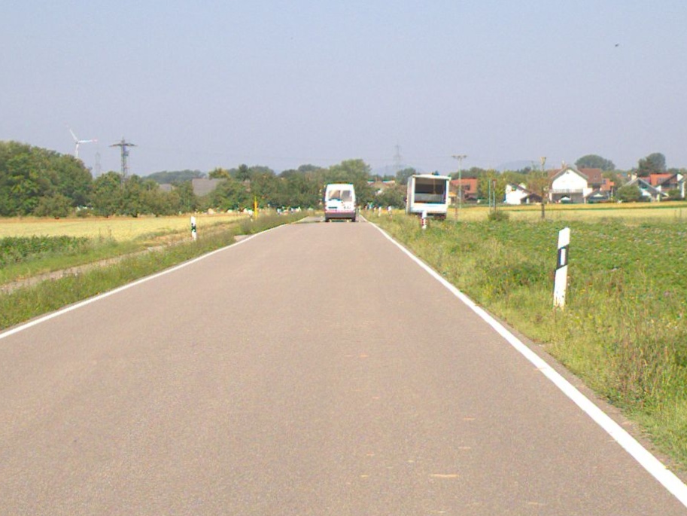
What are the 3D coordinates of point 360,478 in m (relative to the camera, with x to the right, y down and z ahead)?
(0.09, 1.13, 13.33)

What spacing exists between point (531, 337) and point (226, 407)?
877cm

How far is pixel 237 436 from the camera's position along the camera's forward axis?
15512mm

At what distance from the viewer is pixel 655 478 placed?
13405 mm

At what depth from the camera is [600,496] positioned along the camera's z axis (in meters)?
12.7

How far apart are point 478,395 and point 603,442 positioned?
3.43 m

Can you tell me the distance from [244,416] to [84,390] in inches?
118

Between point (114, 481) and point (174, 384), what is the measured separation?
6.42m

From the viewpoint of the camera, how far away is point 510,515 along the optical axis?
11.9 metres

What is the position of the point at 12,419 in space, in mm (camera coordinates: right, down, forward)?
(-2239, 1083, 17498)

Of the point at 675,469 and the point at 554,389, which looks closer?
the point at 675,469

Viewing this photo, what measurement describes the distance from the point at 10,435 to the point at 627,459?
412 centimetres

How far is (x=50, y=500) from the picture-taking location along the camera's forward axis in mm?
12677

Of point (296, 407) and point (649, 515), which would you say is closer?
point (649, 515)

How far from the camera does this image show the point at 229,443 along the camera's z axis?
595 inches

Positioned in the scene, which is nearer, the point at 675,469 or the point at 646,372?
the point at 675,469

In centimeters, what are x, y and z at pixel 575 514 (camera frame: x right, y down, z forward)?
(108, 118, 1202)

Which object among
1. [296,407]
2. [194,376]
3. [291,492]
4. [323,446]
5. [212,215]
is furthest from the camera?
[212,215]

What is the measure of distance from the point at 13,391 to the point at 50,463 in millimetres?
5341

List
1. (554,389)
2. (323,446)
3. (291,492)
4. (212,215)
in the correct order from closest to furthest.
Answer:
(291,492), (323,446), (554,389), (212,215)

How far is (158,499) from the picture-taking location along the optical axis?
493 inches

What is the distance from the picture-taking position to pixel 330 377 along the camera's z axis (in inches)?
799

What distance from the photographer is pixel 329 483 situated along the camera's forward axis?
1318 centimetres
